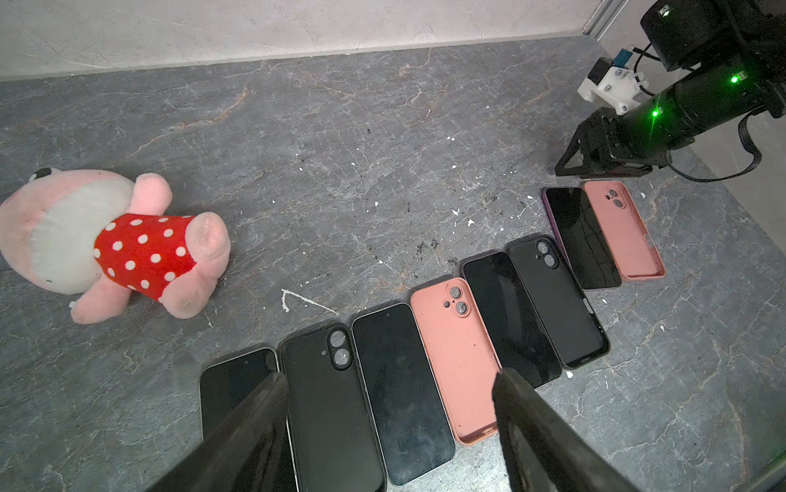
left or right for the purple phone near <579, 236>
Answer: right
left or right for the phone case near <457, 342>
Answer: right
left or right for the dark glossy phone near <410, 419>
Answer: right
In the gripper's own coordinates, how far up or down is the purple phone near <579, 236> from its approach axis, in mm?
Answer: down: 92
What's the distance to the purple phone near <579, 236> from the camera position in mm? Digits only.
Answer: 395
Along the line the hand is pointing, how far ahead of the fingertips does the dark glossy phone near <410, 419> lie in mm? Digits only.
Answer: 105
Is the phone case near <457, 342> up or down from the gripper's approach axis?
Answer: down
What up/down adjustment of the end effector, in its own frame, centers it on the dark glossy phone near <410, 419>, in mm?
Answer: down: 189
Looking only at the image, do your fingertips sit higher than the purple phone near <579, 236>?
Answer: no
